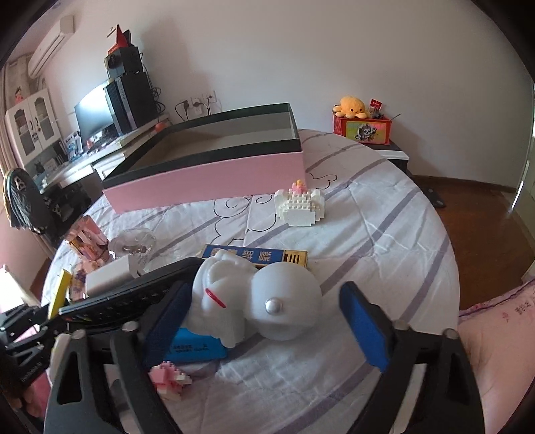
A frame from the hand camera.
Query: In a depth map coloured red for near and blue for far, would the white plug-in night light be bluer than the white brick castle?
Result: no
Query: A list sorted from nearest to farthest from the camera puts the white brick castle before the white plug-in night light. Is that order wrong or correct?
Result: wrong
